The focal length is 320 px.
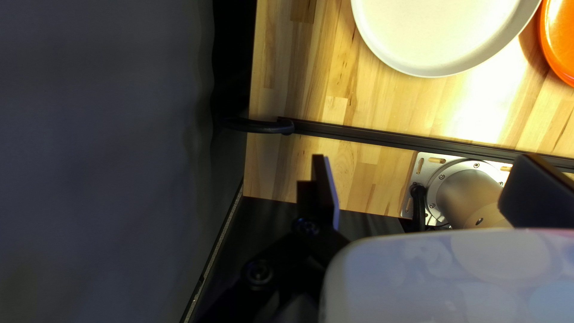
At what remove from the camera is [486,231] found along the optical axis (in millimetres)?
79

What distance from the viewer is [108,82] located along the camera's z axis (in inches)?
12.83

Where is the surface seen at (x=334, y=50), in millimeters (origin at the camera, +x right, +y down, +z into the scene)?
(72, -175, 470)

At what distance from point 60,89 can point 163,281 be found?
368 mm

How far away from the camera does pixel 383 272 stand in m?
0.069

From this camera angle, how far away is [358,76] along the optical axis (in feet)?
1.581

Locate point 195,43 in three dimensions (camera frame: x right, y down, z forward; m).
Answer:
(-0.143, -0.197, 0.503)

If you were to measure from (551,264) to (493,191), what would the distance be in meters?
0.423

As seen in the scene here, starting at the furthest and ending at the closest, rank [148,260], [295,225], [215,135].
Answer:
[215,135] > [148,260] > [295,225]

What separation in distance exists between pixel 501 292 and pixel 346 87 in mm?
454

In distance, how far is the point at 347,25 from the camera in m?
0.456

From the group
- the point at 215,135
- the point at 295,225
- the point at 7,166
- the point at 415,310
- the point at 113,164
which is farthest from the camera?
the point at 215,135

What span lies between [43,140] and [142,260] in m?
0.245

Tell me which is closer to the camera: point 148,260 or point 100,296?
point 100,296

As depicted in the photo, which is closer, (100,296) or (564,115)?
(100,296)

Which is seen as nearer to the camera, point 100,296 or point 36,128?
point 36,128

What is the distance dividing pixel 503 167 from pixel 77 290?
0.612m

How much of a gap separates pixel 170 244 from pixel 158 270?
0.152 ft

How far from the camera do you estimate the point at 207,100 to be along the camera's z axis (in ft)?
1.906

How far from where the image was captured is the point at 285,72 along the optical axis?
0.488m

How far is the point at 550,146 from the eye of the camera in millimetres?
505

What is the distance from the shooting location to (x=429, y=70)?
46.4 centimetres

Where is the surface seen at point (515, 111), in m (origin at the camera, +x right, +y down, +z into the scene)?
(0.354, -0.086, 0.487)
